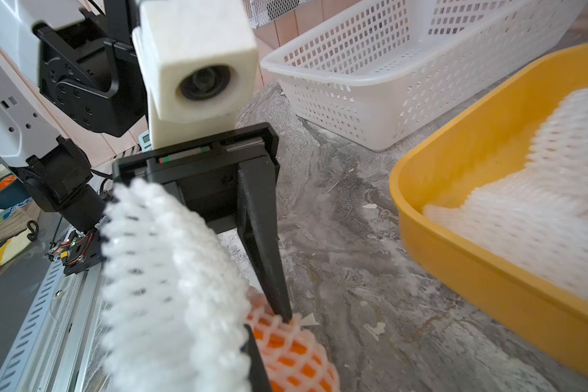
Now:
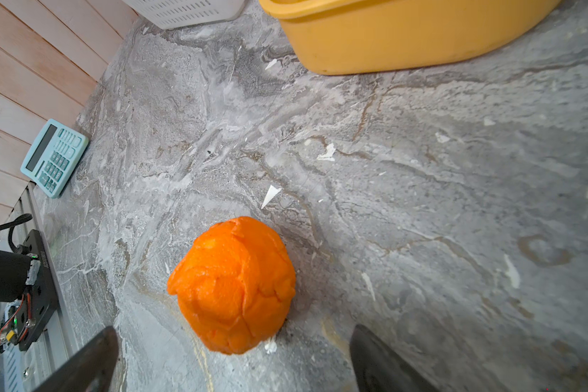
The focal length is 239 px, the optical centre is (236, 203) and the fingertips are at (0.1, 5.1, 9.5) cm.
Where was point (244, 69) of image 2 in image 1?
[345, 192]
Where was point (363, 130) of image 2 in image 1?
[419, 337]
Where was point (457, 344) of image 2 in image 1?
out of view
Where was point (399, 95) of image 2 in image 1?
[471, 334]
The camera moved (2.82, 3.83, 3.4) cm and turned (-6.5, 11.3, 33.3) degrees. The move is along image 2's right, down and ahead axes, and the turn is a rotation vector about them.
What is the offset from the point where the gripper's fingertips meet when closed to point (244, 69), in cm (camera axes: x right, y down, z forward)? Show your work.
Match in image 1: (345, 192)
Lens distortion: small, but non-square pixels can throw off triangulation
Depth ≈ 25.5 cm
Right of the camera ≈ 0.9 cm
Down from the camera ≈ -13.4 cm
From the fingertips = (right, down, depth) - fingertips = (0.9, -13.4, 25.5) - (0.1, 5.1, 9.5) = (0.8, -18.5, 16.0) cm
Would closing now pinch that exact spot? no
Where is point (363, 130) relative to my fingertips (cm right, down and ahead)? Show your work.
Match in image 1: (419, 337)
Lens distortion: small, but non-square pixels can throw off triangulation
Depth ≈ 15.8 cm
Right of the camera ≈ 8.5 cm
Down from the camera ≈ -4.5 cm
From the fingertips = (right, down, depth) - fingertips = (8.5, -4.5, 15.8) - (0.1, 5.1, 9.5) = (8.4, -9.6, 6.3) cm
Would closing now pinch that exact spot? no
